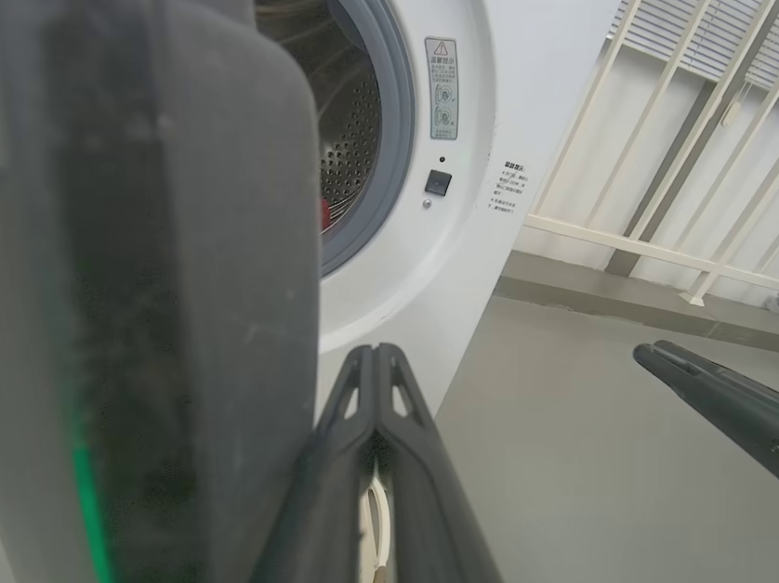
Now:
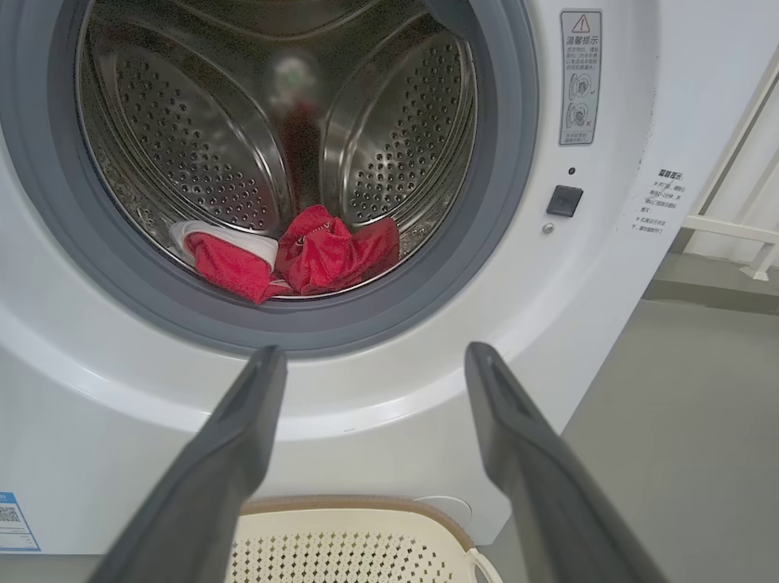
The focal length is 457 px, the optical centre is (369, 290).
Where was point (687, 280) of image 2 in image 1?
[629, 300]
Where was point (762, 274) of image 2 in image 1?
[698, 300]
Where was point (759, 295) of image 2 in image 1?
[694, 318]
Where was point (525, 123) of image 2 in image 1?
[403, 119]
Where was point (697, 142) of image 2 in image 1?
[534, 143]
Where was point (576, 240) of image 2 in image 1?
[450, 215]
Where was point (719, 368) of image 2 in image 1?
[643, 377]
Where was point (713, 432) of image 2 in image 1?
[624, 428]
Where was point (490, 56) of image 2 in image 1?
[373, 66]
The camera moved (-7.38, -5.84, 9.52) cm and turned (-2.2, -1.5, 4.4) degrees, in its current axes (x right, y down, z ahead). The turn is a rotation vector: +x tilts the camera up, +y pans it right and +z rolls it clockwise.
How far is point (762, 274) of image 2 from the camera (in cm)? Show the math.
In image 1: (698, 300)
Lens distortion: too large to triangulate
Depth: about 130.8 cm
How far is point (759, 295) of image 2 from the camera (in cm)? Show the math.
In image 1: (694, 318)
Lens distortion: too large to triangulate
Depth: about 125.4 cm
